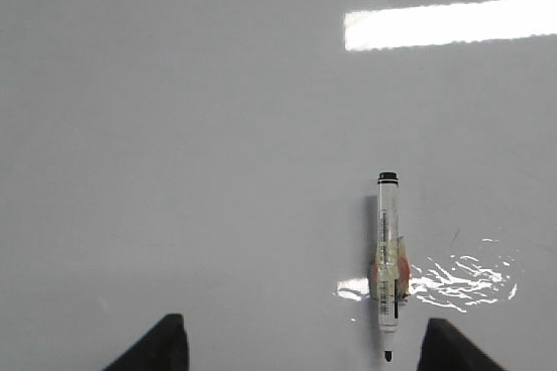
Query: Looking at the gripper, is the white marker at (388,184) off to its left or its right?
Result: right
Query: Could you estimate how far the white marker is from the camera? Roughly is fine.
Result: 37 centimeters
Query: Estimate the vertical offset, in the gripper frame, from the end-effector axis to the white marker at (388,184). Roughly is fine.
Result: down by 4 centimeters
